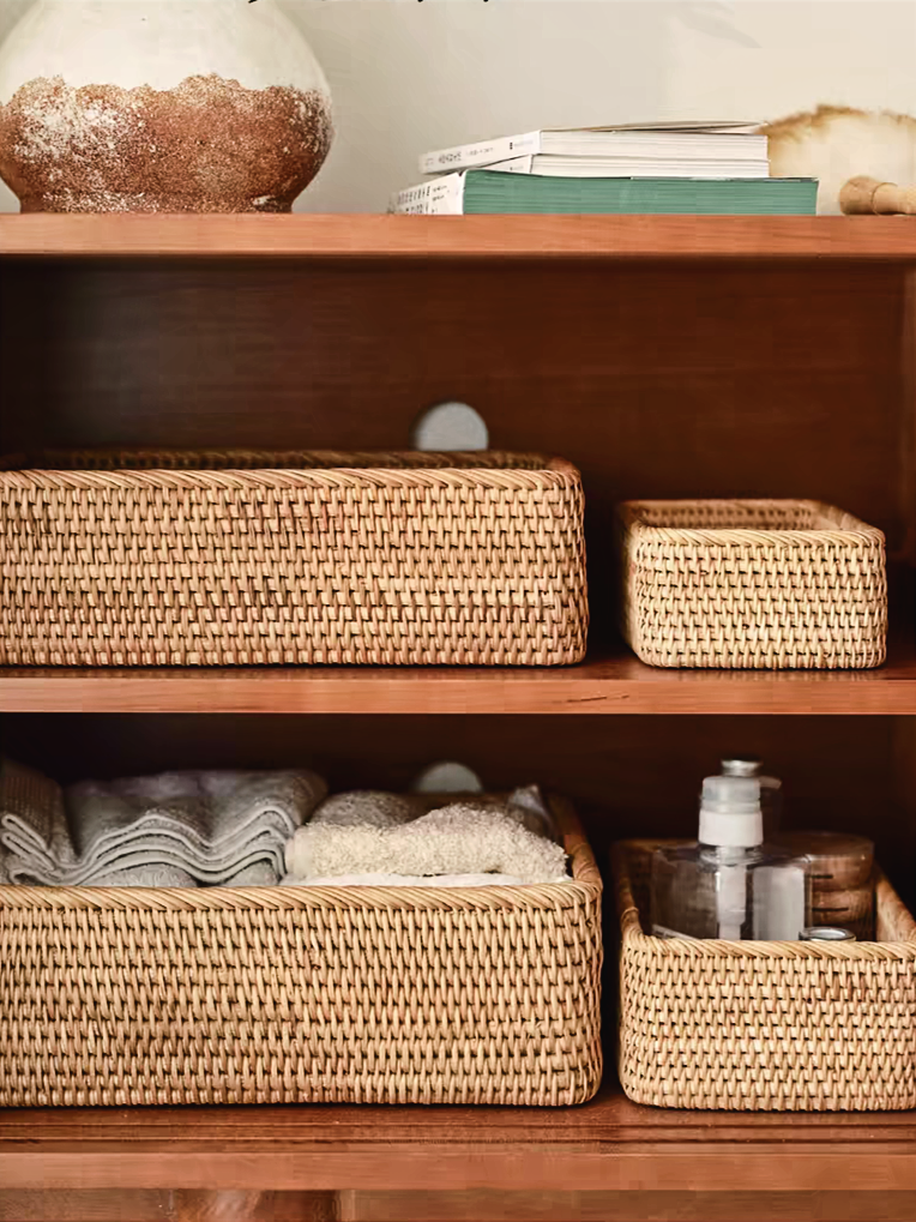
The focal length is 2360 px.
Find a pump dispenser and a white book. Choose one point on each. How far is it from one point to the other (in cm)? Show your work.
Pump dispenser: pixel (729, 874), depth ≈ 149.5 cm
White book: pixel (608, 144), depth ≈ 141.9 cm
Gap across the image ≈ 45.4 cm
Depth gap = 149.5 - 141.9 = 7.6 cm
Distance = √(gap across the image² + depth gap²) = √(45.4² + 7.6²) = 46.0 cm
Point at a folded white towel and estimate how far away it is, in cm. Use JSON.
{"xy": [428, 848], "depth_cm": 152.3}
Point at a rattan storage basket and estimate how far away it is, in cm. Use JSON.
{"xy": [753, 584], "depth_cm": 146.3}
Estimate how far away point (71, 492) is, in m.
1.481
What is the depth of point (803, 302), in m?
1.665
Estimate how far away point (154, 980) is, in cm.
148.2
